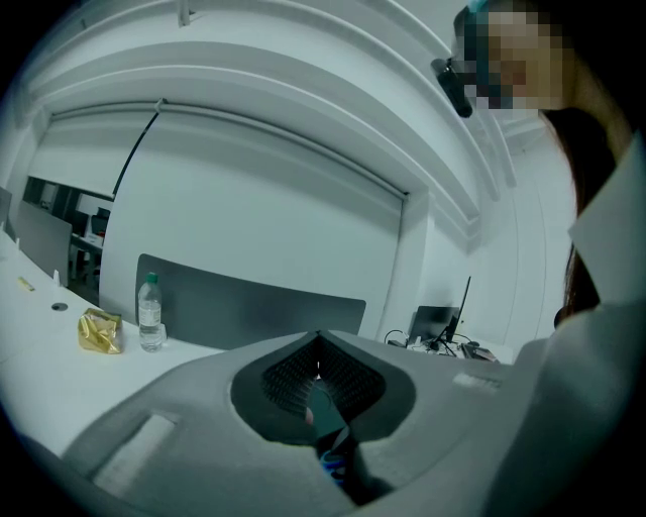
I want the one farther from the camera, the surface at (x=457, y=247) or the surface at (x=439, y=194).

The surface at (x=457, y=247) is deeper.

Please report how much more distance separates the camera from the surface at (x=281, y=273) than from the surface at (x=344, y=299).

Looks like 181 millimeters.

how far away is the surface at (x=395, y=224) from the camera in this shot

I'd estimate 1039 millimeters.

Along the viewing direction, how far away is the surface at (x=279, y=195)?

The depth is 728 millimeters.

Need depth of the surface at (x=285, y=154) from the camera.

Maybe 729 millimeters.

